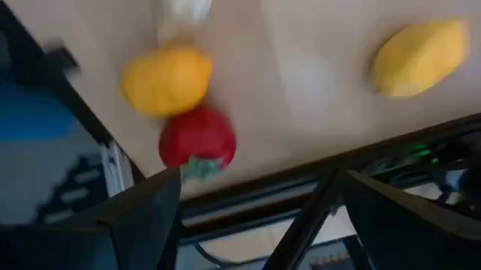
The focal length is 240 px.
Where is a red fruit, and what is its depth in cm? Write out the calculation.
Location: (197, 141)
Edges: (162, 160), (233, 130)
Size in the image = sqrt((233 - 162)^2 + (160 - 130)^2) = 77 px
Actual size ≈ 6.8 cm
Distance from the camera = focal length * actual size / size in the image = 240 * 6.8 / 77 = 21.2 cm
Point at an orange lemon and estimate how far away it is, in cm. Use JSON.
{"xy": [167, 79], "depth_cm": 17.9}
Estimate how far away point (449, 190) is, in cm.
27.2
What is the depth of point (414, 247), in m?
0.069
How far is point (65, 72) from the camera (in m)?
0.211
